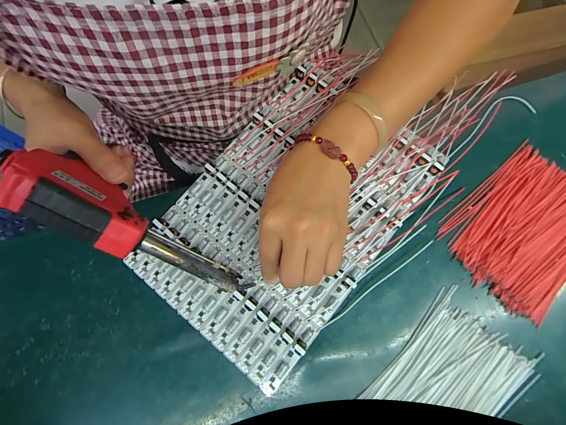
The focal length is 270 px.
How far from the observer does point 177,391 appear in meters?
0.252

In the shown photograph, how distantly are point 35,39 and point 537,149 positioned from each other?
44.9 centimetres

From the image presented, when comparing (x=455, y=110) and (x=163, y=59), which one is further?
(x=455, y=110)

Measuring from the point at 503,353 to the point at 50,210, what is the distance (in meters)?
0.376

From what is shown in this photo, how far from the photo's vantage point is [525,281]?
10.33 inches

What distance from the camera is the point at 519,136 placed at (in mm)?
310

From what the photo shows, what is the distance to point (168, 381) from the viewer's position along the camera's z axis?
10.01 inches

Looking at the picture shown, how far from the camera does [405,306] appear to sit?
27.0 cm

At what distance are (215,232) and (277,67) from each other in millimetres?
164

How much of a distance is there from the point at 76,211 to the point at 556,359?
0.430 m

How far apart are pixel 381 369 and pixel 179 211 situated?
25.1cm

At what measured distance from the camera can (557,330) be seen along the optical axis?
0.273 metres

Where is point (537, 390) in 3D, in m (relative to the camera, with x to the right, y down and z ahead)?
(0.236, 0.165, 0.253)

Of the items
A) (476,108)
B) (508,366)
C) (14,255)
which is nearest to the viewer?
(508,366)

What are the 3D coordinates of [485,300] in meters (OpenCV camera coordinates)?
(0.202, 0.087, 0.271)

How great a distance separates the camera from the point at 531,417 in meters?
0.248

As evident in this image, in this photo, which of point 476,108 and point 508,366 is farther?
point 476,108

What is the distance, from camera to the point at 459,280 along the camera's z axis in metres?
0.275

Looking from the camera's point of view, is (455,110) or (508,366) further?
(455,110)

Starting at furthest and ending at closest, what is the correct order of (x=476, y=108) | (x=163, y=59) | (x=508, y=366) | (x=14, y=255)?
(x=476, y=108) → (x=14, y=255) → (x=508, y=366) → (x=163, y=59)

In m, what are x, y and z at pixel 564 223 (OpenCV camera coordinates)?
(0.285, 0.011, 0.276)

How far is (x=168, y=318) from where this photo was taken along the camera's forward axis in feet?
0.870

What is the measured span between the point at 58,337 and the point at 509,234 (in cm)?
45.0
